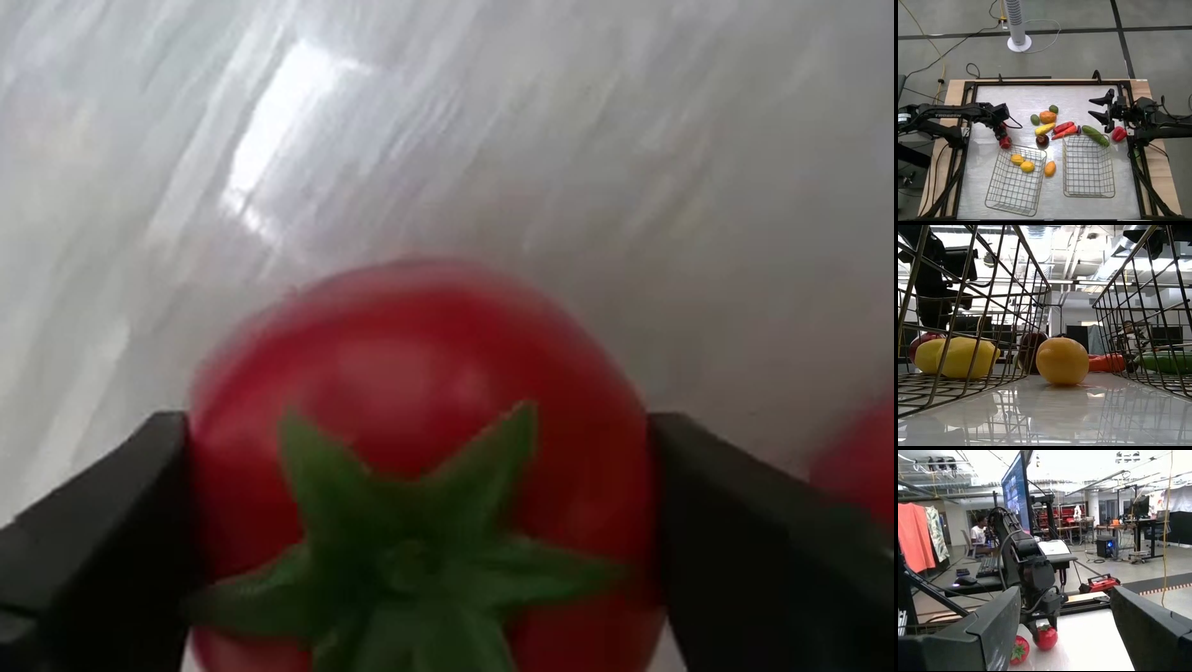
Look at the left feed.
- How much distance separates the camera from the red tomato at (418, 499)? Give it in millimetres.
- 86 millimetres.
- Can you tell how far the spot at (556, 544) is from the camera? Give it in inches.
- 3.6 inches.
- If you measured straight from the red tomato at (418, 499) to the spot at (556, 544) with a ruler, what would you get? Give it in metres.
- 0.017 metres.
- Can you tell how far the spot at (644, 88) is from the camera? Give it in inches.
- 5.6 inches.
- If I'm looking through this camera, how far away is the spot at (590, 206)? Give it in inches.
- 5.7 inches.
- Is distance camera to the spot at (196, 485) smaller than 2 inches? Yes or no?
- No.
